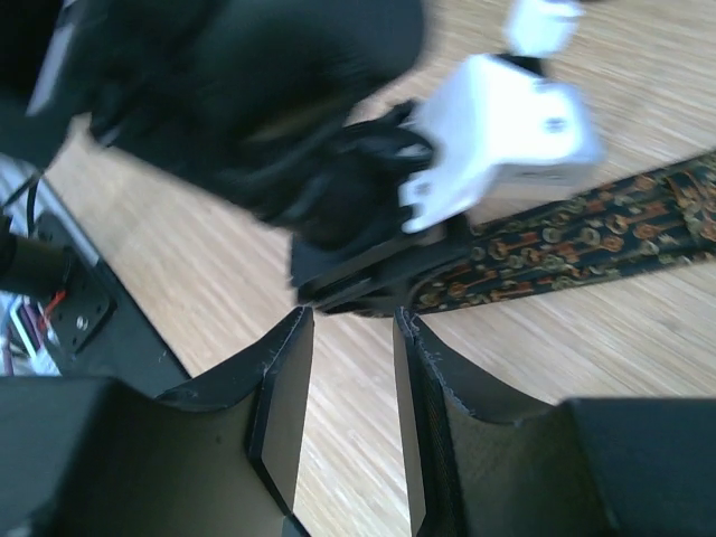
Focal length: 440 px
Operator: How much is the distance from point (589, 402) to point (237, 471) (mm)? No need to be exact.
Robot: As the crow flies, point (589, 402) to point (237, 471) is 47 millimetres.
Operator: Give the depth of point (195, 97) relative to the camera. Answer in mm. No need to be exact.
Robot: The distance between the lens and point (195, 97) is 123 millimetres.
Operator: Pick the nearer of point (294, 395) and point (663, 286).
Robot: Depth-wise, of point (294, 395) and point (663, 286), the nearer is point (294, 395).
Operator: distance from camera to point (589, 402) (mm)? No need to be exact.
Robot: The z-distance from the camera to point (589, 402) is 34 millimetres.
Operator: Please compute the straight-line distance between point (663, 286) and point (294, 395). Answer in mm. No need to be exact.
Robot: The vector from point (663, 286) to point (294, 395) has a length of 239 millimetres.
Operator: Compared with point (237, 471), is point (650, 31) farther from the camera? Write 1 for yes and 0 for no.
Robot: 1
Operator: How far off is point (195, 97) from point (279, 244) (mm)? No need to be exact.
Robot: The direct distance between point (279, 244) and point (195, 97) works out to 252 millimetres.
